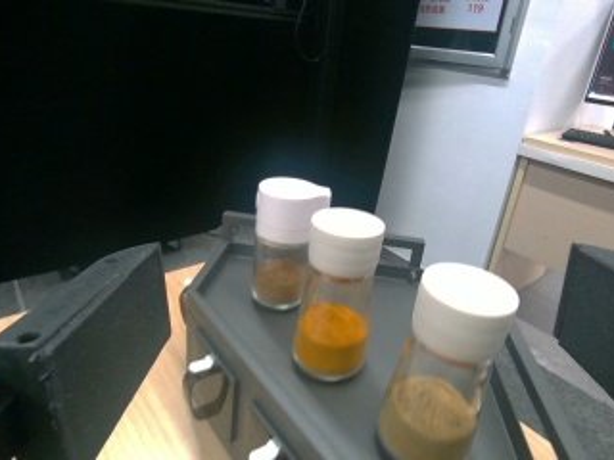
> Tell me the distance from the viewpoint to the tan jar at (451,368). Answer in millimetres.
About 240 mm
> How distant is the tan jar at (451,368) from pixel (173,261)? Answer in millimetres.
About 1924 mm
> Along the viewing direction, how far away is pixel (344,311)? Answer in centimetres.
About 31.9 cm
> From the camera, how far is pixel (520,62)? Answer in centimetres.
About 153.6 cm
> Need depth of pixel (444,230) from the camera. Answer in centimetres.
About 197.5 cm
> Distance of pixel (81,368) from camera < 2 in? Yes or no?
No
